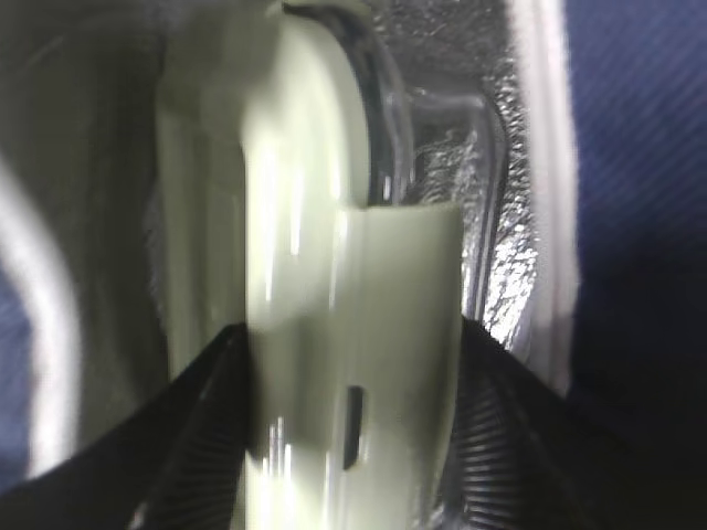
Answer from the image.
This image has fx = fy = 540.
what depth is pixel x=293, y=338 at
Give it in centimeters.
9.6 centimeters
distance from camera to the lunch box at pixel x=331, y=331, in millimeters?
91 millimeters
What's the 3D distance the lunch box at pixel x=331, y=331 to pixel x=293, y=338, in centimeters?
0.9 centimeters
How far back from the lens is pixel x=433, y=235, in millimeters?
87 millimeters
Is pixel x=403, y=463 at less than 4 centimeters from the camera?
no
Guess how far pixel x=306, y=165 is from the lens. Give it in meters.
0.086 meters
